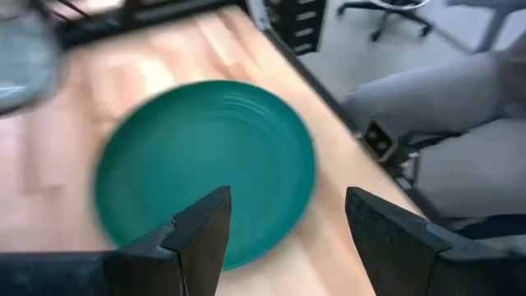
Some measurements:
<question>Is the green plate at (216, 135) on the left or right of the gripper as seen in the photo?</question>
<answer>Looks like left.</answer>
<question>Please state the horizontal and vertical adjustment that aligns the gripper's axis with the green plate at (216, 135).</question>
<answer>Move 0.074 metres left and 0.044 metres down.</answer>
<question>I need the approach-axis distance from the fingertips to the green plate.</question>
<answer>Around 0.234 metres to go.</answer>
